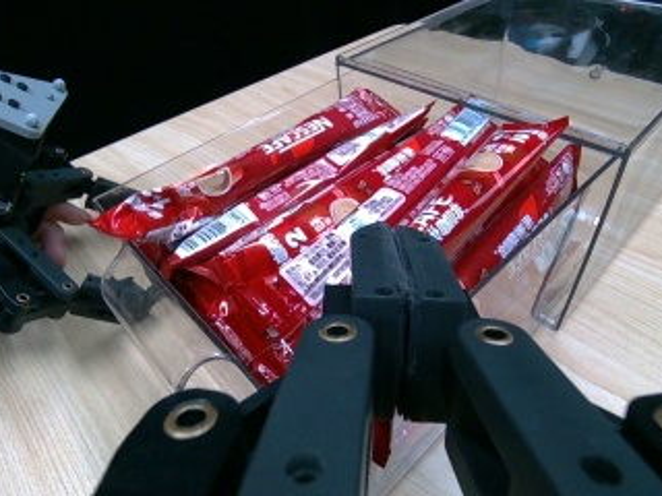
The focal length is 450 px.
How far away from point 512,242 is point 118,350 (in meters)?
0.217

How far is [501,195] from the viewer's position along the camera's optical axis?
15.7 cm

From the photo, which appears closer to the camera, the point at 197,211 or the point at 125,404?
the point at 197,211

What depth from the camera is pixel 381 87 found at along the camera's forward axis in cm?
23.1

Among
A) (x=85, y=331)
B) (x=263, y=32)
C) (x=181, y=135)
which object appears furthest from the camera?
(x=263, y=32)

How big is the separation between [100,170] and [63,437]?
0.250 metres

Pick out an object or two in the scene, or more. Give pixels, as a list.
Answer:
- packets (350,218)

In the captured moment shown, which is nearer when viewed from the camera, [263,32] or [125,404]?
[125,404]

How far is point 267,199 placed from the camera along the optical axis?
185mm

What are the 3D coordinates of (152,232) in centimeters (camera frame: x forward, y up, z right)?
(16.7, 0.6, -6.5)

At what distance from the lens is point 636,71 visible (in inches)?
11.71

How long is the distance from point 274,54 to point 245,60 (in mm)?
84

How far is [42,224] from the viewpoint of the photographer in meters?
0.292

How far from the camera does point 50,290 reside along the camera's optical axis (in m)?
0.230

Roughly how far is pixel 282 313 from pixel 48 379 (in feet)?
0.615

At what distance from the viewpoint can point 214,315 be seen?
0.536ft

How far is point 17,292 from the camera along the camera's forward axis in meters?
0.219

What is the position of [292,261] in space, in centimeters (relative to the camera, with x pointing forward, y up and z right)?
(13.5, -0.4, -1.1)
